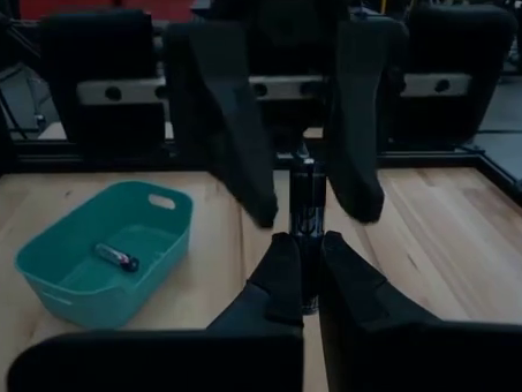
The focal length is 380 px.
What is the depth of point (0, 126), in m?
0.494
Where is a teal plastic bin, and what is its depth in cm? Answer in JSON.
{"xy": [135, 218], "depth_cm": 42.9}
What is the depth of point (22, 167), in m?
0.528
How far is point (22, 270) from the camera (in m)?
0.301
